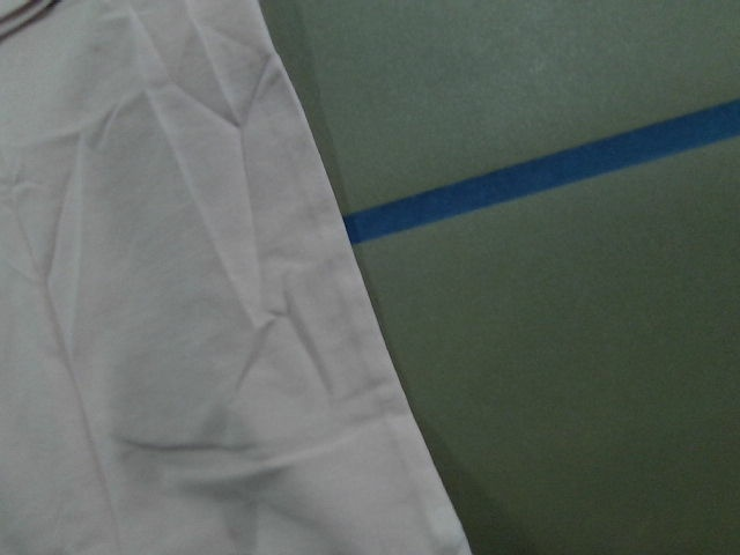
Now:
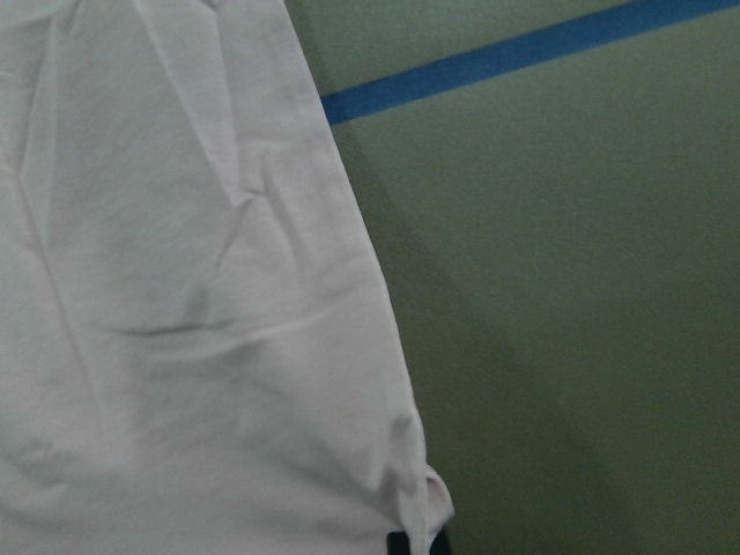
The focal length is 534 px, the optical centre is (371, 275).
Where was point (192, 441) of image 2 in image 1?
out of view
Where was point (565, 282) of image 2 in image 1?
[641, 406]
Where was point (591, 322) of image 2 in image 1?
[670, 449]
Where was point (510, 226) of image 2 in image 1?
[579, 344]
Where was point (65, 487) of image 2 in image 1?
out of view
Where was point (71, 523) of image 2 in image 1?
out of view
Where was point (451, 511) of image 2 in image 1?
out of view
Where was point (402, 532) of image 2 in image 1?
out of view
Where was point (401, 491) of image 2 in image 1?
out of view
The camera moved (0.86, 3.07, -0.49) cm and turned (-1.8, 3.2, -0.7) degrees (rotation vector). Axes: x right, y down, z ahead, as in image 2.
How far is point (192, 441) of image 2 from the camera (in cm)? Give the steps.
In image 1: out of view, so can't triangulate
Depth by eye ≈ 17.4 cm
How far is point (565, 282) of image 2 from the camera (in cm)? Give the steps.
In image 1: (641, 406)
Lens distortion: small
Without the rotation = (641, 406) rotated by (1.8, -3.2, 0.7) degrees = (601, 388)
Shift in y = 388 - 282 = 106 px
Pixels from centre = 388 - 275 = 113 px
Depth = (focal length * move down - pixels from centre * move ahead) / shift = (534 * 3.07 - 113 * (-0.49)) / 106 = (1639.38 - (-55.37)) / 106 = 1694.75 / 106 = 16.0 cm
